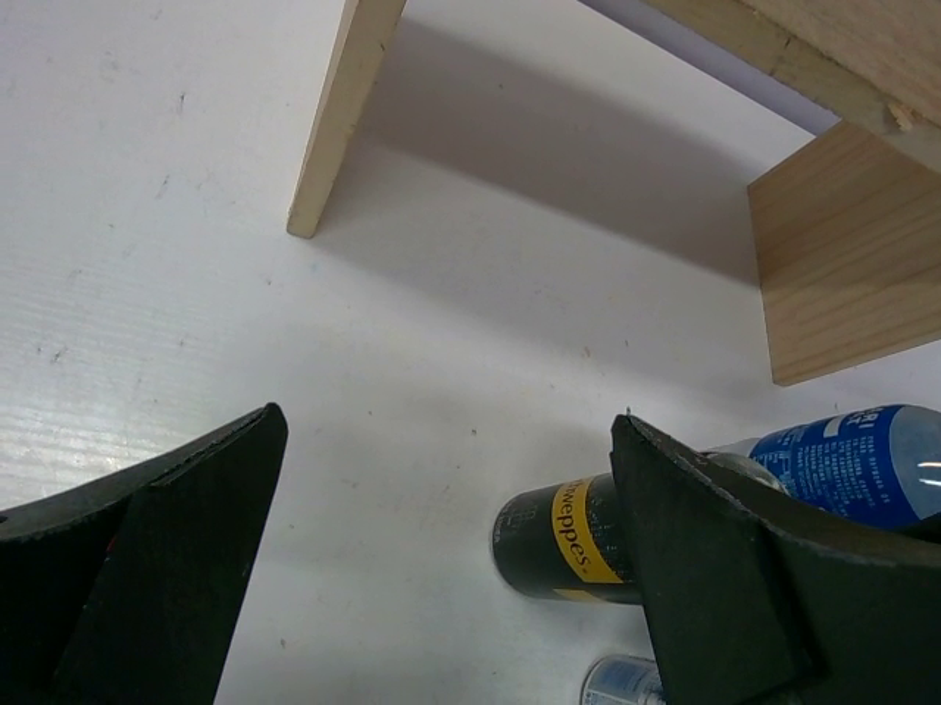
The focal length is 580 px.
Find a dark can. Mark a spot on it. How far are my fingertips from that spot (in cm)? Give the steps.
Where the fingertips would meet: at (445, 424), depth ≈ 14.9 cm
Dark can: at (556, 542), depth ≈ 25.4 cm
Ahead = object depth - fingertip depth = 25.4 - 14.9 = 10.5 cm
Right of the fingertips ≈ 4.5 cm
Down from the fingertips ≈ 6.5 cm
Straight-line distance = √(ahead² + right² + down²) = √(10.5² + 4.5² + 6.5²) = 13.1 cm
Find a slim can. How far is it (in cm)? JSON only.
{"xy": [619, 679], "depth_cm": 29.5}
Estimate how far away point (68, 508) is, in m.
0.08
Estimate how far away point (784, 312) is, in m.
0.47
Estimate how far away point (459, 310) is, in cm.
35.2
